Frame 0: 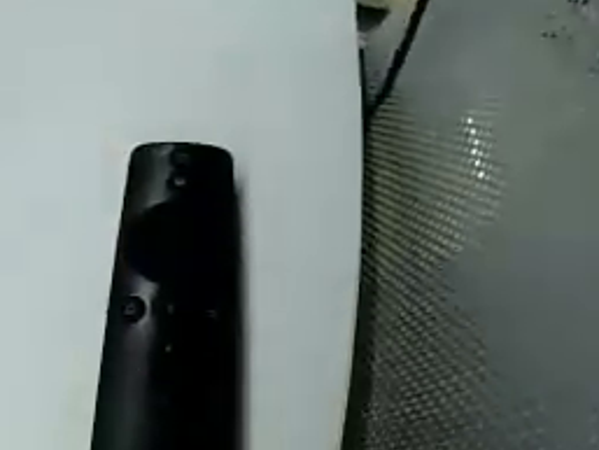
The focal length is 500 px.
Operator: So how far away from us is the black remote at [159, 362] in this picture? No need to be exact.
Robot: approx. 112 mm
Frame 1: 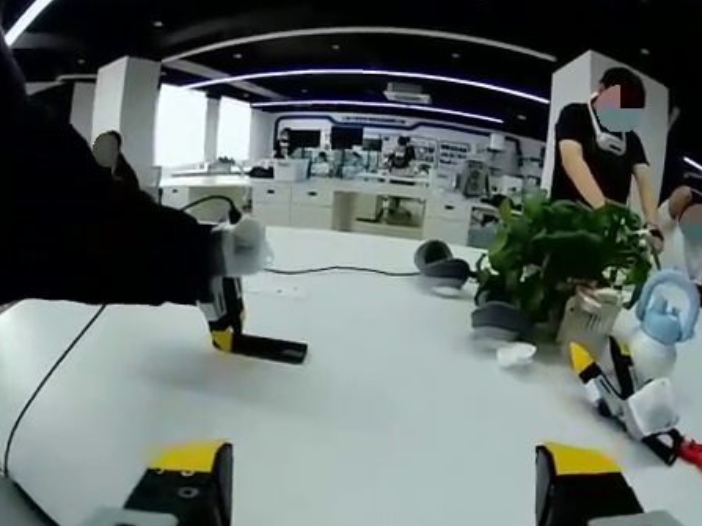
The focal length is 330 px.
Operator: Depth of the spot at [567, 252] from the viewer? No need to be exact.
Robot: approx. 462 mm
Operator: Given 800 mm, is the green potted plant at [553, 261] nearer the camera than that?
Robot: yes
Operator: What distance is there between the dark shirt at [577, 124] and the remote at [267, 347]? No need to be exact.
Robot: approx. 1347 mm
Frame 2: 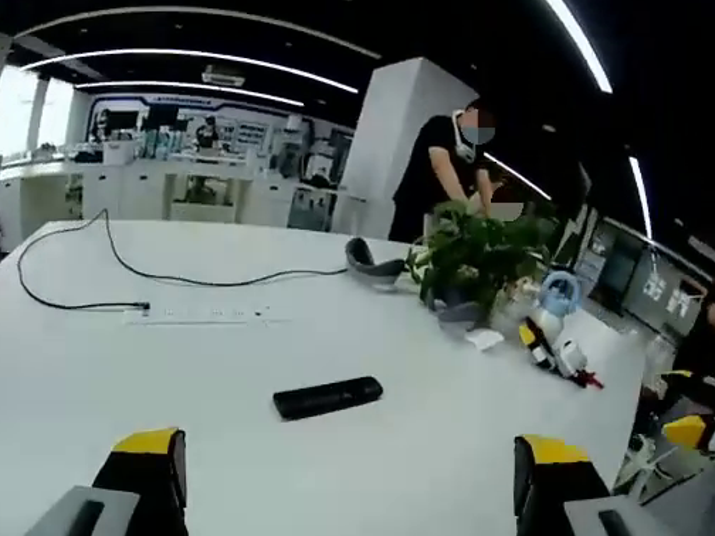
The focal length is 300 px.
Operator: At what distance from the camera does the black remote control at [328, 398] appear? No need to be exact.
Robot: approx. 350 mm
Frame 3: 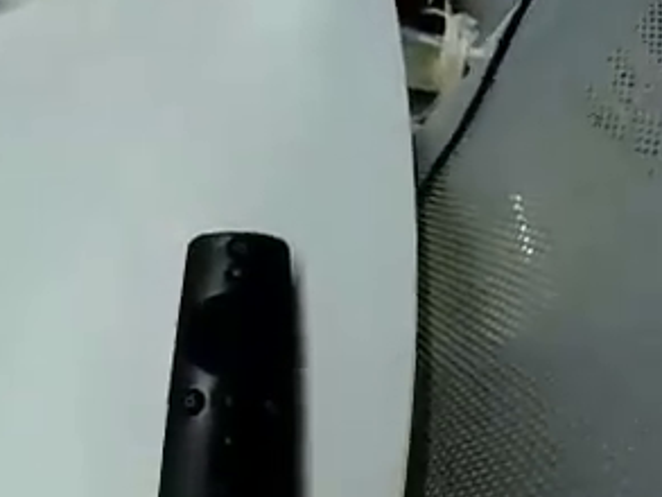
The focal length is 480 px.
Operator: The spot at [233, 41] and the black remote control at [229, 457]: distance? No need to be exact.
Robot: approx. 292 mm
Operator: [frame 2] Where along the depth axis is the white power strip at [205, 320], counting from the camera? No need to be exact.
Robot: approx. 443 mm
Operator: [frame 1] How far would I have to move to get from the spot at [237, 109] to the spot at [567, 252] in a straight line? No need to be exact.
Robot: approx. 5555 mm
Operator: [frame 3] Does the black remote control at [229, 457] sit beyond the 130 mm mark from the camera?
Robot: no
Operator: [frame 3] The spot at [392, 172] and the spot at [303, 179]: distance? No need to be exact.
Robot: approx. 45 mm
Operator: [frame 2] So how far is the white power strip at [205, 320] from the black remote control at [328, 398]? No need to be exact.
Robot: approx. 247 mm
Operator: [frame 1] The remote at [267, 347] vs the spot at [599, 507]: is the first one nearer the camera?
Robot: no
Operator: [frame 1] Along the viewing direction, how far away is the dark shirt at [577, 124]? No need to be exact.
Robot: approx. 1020 mm
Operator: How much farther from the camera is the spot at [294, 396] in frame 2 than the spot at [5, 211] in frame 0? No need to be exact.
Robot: 180 mm
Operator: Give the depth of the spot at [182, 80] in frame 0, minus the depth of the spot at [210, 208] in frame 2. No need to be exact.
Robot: -2731 mm
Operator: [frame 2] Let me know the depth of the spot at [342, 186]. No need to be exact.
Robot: approx. 3001 mm
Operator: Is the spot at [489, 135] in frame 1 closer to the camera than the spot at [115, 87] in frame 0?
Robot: no
